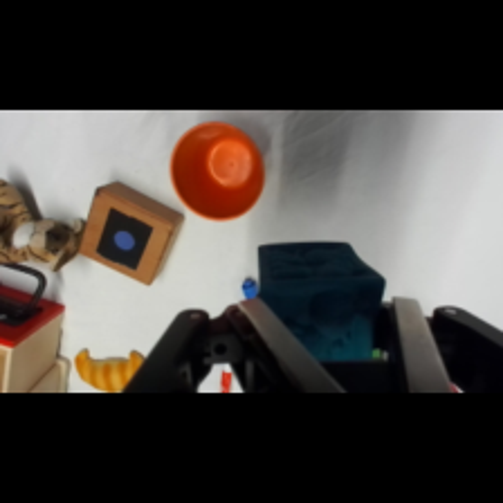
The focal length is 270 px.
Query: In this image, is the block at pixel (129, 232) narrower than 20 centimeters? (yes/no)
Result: Yes.
